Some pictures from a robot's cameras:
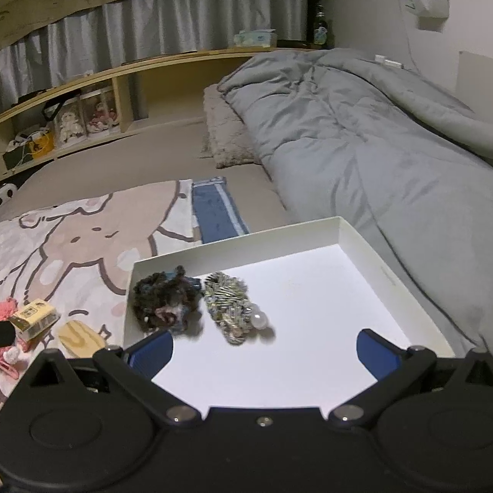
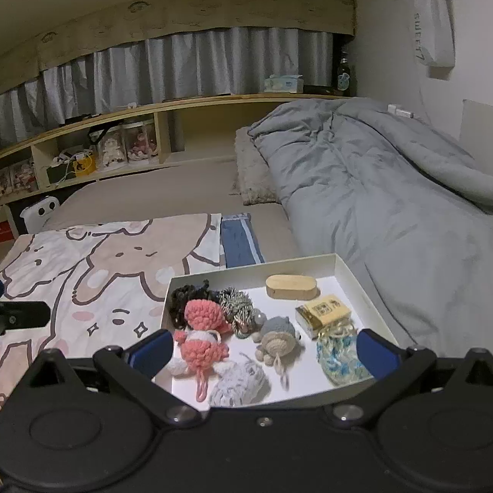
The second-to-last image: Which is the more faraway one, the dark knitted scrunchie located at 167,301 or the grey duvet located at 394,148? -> the grey duvet
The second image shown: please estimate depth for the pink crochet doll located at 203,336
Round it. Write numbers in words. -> thirty-eight centimetres
